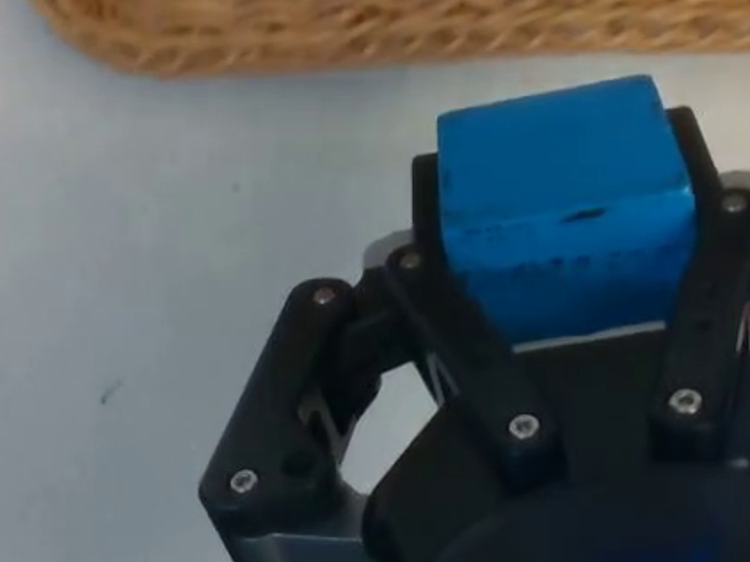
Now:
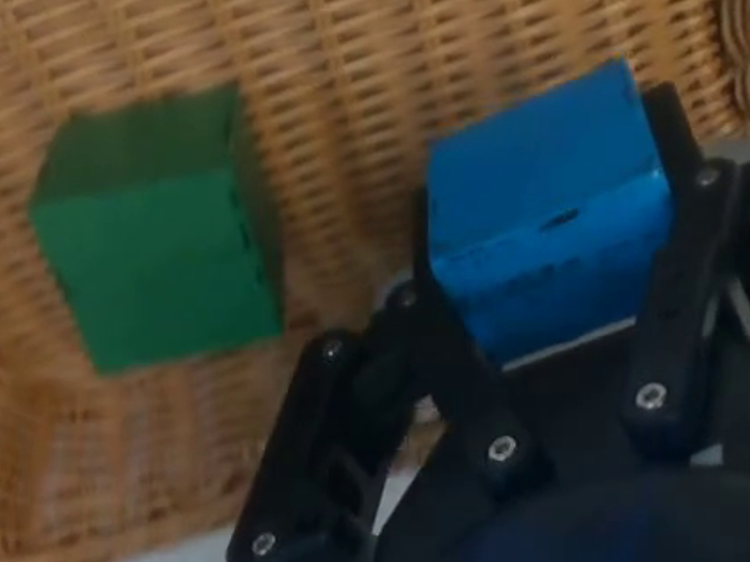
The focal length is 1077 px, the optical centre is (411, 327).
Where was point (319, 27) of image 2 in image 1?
out of view
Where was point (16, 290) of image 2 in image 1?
out of view
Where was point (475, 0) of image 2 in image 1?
out of view
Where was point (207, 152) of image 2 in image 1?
out of view
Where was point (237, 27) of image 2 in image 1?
out of view
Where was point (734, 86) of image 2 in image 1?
out of view
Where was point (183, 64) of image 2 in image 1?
out of view
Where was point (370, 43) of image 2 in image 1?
out of view
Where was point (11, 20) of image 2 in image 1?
out of view
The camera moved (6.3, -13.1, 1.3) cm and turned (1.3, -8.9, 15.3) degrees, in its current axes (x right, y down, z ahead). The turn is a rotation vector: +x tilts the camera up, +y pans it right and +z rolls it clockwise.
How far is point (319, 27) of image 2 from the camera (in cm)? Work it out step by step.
Same point in image 1: out of view, so can't triangulate
Estimated depth: about 29.2 cm
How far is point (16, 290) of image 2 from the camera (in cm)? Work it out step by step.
Same point in image 1: out of view, so can't triangulate
Estimated depth: about 32.5 cm
